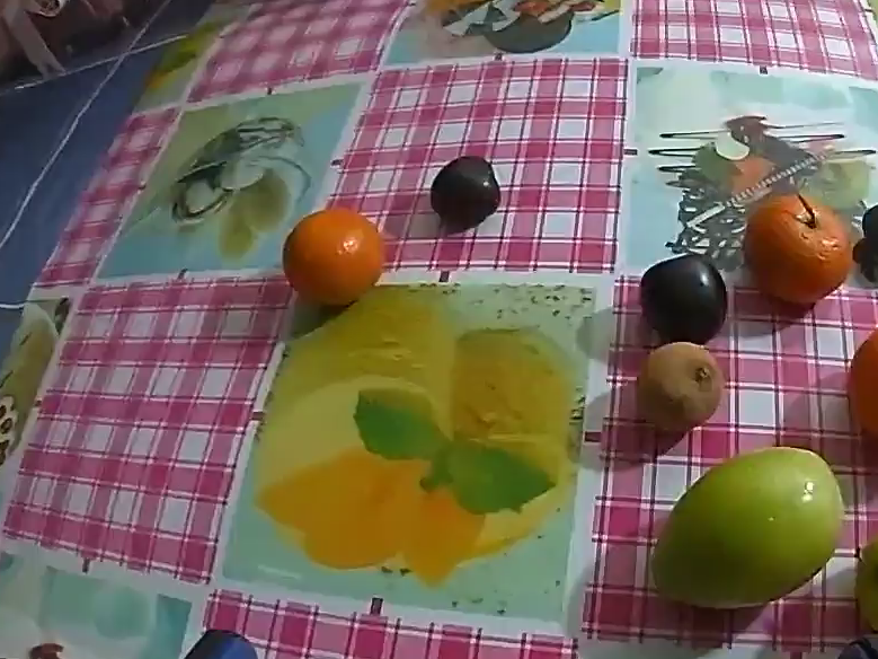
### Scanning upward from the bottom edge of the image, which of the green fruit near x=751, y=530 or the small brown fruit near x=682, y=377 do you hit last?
the small brown fruit

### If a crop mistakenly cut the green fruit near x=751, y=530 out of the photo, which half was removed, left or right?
right

